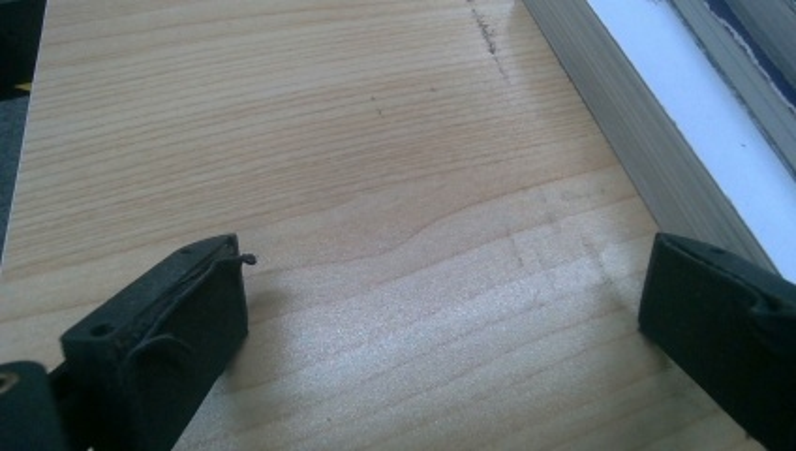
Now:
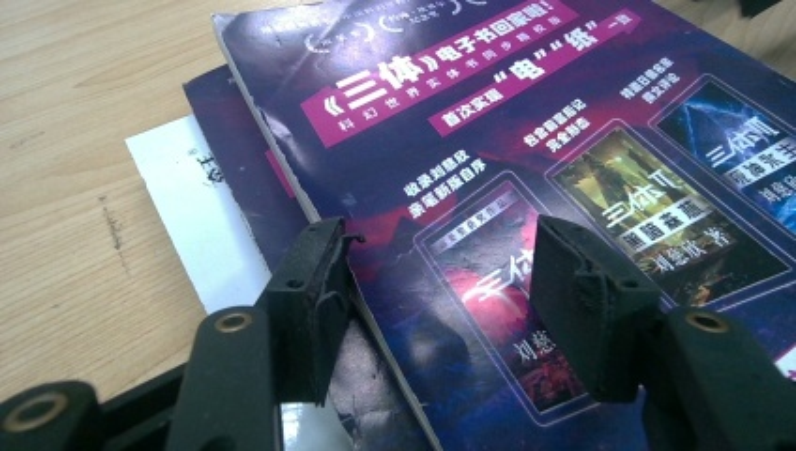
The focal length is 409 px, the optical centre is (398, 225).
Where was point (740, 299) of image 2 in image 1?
out of view
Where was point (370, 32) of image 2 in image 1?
out of view
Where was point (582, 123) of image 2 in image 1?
out of view
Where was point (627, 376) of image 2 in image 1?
on the gripper
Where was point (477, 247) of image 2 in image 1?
out of view
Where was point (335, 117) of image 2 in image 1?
out of view
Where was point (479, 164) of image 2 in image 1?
out of view
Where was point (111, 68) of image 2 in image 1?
out of view
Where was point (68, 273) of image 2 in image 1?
[442, 62]
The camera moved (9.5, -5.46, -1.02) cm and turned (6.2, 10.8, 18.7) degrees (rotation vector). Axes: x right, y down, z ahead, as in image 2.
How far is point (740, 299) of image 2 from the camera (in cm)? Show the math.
In image 1: out of view, so can't triangulate
Depth by eye ~ 9.4 cm
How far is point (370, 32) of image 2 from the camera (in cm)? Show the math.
In image 1: out of view, so can't triangulate
Depth by eye ~ 16.7 cm
